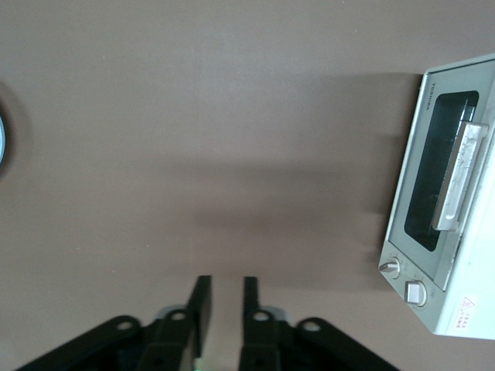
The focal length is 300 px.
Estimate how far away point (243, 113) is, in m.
0.515
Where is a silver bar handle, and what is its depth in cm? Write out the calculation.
Pixel: (472, 133)
Endpoints: (442, 230), (474, 123)
Apparent size = sqrt((474 - 442)**2 + (230 - 123)**2) = 112 px
Real size ~ 13.4 cm
Distance = focal length * real size / apparent size = 300 * 13.4 / 112 = 35.9 cm
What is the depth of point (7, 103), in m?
0.495
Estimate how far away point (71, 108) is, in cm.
50.2
